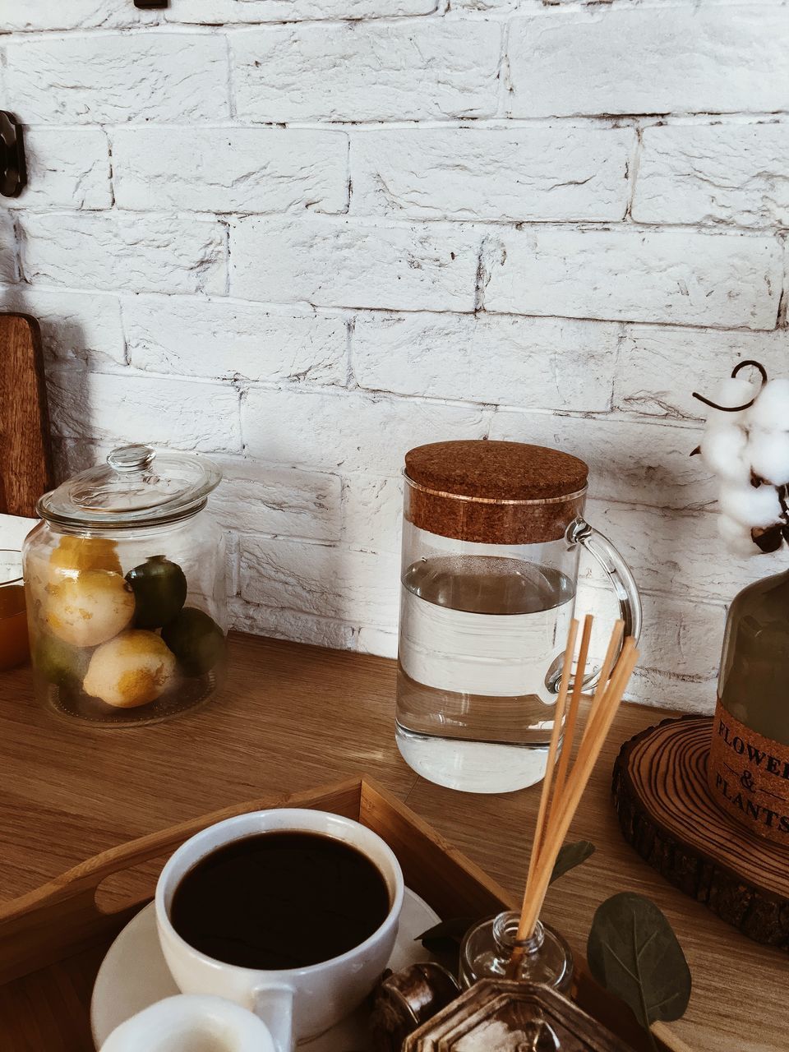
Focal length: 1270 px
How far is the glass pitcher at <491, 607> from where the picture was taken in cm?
~76.1 cm
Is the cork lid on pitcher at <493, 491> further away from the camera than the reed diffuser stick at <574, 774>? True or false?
True
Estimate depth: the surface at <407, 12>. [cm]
~78.8 cm
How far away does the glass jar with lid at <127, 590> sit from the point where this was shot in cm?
~80.7 cm
